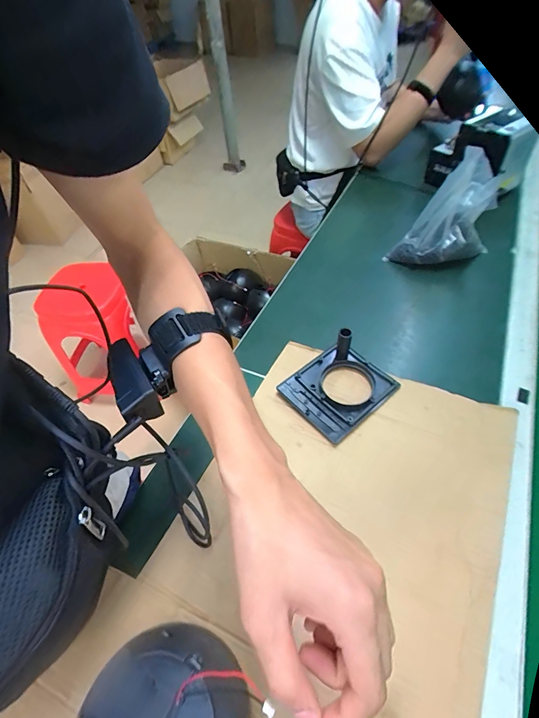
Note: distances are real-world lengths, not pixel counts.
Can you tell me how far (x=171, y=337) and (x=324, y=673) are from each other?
22.7cm

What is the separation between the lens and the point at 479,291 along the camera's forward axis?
0.643 meters

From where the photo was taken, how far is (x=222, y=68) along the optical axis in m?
2.294

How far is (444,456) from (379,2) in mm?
953

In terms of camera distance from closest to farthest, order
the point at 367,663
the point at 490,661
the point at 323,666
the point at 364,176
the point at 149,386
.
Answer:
the point at 367,663
the point at 323,666
the point at 149,386
the point at 490,661
the point at 364,176

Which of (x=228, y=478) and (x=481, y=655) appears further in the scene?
(x=481, y=655)

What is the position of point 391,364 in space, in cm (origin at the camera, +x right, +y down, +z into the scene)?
(18.7, 0.8, 55.8)

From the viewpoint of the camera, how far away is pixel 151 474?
1.581ft

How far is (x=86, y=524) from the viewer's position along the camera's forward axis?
0.281 metres

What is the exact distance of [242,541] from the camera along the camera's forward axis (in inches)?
8.18

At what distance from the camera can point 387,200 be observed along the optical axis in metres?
1.000

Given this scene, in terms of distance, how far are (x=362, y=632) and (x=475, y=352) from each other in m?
0.473

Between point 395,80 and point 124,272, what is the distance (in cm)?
115.7

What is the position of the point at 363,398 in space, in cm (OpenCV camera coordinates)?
(13.1, 5.5, 50.6)

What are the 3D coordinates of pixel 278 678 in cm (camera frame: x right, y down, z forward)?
(0.5, 16.3, 18.5)

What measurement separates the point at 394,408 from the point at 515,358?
21.4 centimetres

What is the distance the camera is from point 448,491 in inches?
16.92

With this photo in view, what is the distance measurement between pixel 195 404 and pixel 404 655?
0.329 metres

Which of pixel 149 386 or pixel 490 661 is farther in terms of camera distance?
pixel 490 661

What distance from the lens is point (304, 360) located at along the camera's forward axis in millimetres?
592

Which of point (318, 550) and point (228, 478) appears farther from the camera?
point (228, 478)

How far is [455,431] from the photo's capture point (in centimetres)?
47.2

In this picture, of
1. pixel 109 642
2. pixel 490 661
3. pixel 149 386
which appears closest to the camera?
pixel 149 386
